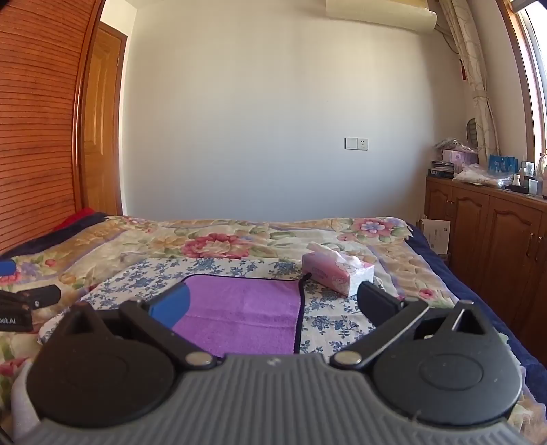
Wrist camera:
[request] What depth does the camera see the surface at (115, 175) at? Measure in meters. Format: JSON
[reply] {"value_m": 1.823}
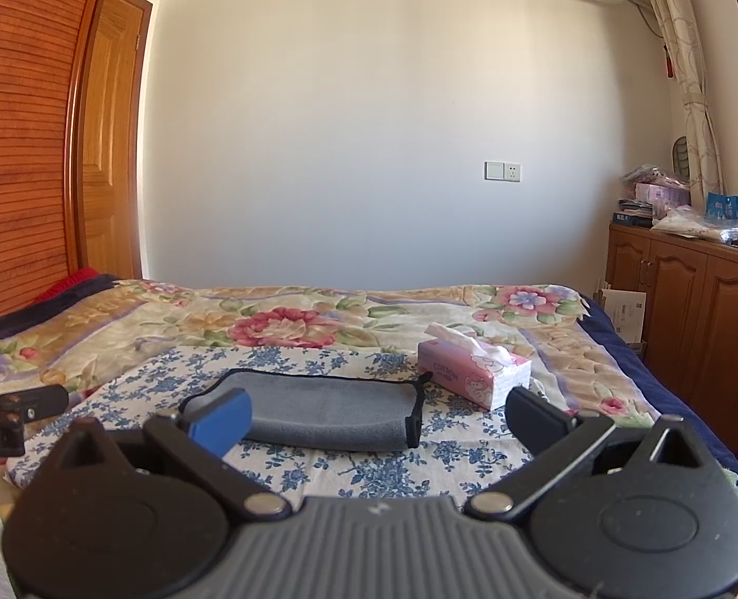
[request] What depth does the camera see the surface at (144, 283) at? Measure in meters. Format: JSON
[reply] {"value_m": 1.094}
